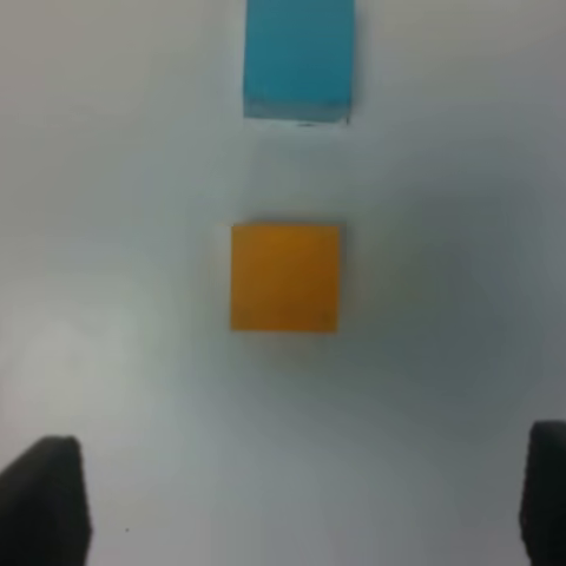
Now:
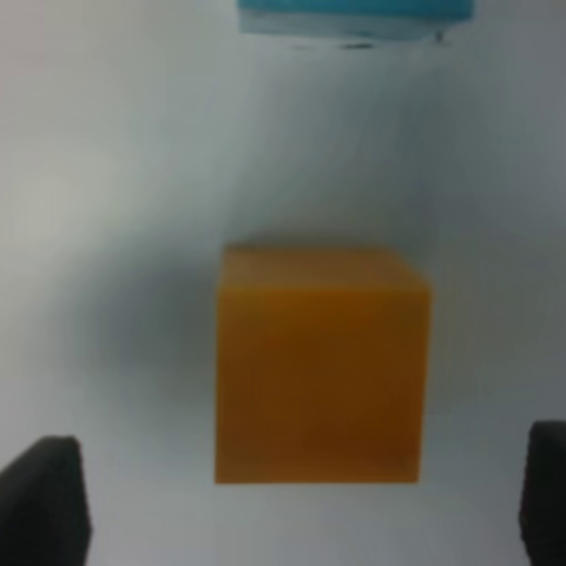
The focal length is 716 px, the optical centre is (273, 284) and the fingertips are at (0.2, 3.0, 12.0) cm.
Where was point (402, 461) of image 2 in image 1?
[327, 320]
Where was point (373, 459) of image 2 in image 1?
[312, 318]
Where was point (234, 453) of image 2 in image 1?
[240, 313]
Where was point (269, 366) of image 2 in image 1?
[258, 267]
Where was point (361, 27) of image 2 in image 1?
[306, 115]
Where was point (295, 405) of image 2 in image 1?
[271, 288]
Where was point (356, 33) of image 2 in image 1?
[303, 118]
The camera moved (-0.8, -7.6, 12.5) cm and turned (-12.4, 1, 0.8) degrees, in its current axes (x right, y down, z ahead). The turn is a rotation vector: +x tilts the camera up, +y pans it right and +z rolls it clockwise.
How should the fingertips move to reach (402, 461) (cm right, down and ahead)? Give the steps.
Same point in image 1: (327, 320)
Lens distortion: small
With the camera's turn undone = (327, 320) rotated by (12.4, -1, -0.8) degrees = (314, 163)
Parallax in y = 163 - 461 = -298 px
Pixels from centre = 163 - 284 = -121 px
Depth = (focal length * move down - pixels from centre * move ahead) / parallax = (716 * (-7.6) - (-121) * 12.5) / (-298) = (-5441.6 - (-1512.5)) / (-298) = -3929.1 / (-298) = 13.2 cm
Right of the camera = (x - centre x) * depth / focal length = (402 - 273) * 13.2 / 716 = 2.4 cm
Down from the camera = (y - centre y) * depth / focal length = (461 - 284) * 13.2 / 716 = 3.3 cm
From the fingertips = (right, down, depth) - fingertips = (2.4, 3.3, 13.2) - (0.2, 3.0, 12.0) = (2.2, 0.3, 1.2) cm
Is that point where the fingertips would close? maybe
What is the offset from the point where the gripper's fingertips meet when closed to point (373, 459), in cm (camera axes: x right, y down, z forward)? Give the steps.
Same point in image 1: (312, 318)
Lens distortion: small
With the camera's turn undone = (312, 318) rotated by (12.4, -1, -0.8) degrees = (299, 161)
Parallax in y = 161 - 459 = -298 px
Pixels from centre = 161 - 284 = -123 px
Depth = (focal length * move down - pixels from centre * move ahead) / parallax = (716 * (-7.6) - (-123) * 12.5) / (-298) = (-5441.6 - (-1537.5)) / (-298) = -3904.1 / (-298) = 13.1 cm
Right of the camera = (x - centre x) * depth / focal length = (373 - 273) * 13.1 / 716 = 1.8 cm
Down from the camera = (y - centre y) * depth / focal length = (459 - 284) * 13.1 / 716 = 3.2 cm
From the fingertips = (right, down, depth) - fingertips = (1.8, 3.2, 13.1) - (0.2, 3.0, 12.0) = (1.6, 0.2, 1.1) cm
Is that point where the fingertips would close? maybe
